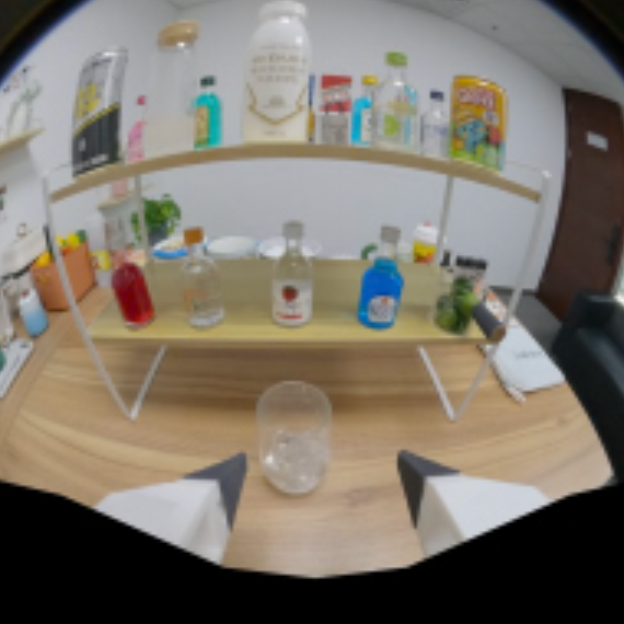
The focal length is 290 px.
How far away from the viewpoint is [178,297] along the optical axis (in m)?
0.324

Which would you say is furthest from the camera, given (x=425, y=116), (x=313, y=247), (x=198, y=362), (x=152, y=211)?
(x=152, y=211)

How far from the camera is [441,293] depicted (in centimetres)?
27.8

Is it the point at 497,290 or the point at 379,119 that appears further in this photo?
the point at 497,290

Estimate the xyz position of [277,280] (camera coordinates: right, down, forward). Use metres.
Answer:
(-0.031, -0.028, 0.255)

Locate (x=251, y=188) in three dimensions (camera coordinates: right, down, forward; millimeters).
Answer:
(-427, -868, 1858)

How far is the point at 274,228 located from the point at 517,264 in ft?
7.467

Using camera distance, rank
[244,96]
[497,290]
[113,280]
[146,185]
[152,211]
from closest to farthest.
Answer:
[244,96] < [113,280] < [152,211] < [146,185] < [497,290]

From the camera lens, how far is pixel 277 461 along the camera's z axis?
224mm

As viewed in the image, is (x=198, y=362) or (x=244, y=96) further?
(x=198, y=362)

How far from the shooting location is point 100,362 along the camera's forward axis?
10.79 inches

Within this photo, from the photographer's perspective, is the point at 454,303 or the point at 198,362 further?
the point at 198,362

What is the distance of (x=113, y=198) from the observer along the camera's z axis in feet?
3.666

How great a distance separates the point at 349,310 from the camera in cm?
31.1

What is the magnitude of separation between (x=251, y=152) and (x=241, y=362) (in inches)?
14.00

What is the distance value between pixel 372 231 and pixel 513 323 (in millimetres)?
1611

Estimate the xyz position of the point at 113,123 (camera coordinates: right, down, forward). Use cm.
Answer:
(-18.3, -17.6, 16.6)

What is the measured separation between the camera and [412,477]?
0.101m

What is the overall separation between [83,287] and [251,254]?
1.685 ft

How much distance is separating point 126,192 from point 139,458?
1.409 meters

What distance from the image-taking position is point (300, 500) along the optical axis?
0.270 m

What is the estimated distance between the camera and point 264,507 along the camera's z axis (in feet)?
0.855

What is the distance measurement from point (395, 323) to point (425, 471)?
0.209m
